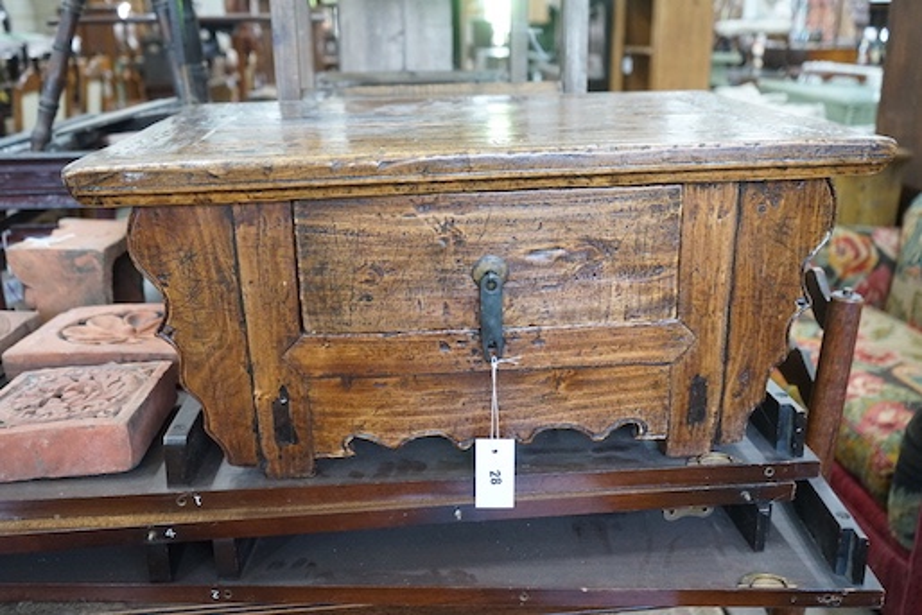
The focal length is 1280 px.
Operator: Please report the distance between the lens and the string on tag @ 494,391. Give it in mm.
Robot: Close to 1250 mm.
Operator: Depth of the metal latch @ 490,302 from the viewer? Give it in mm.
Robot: 1202 mm or so.
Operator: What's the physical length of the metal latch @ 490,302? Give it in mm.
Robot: I'd guess 96 mm.
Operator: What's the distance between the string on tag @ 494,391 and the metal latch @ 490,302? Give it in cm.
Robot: Best guess: 10.0 cm.
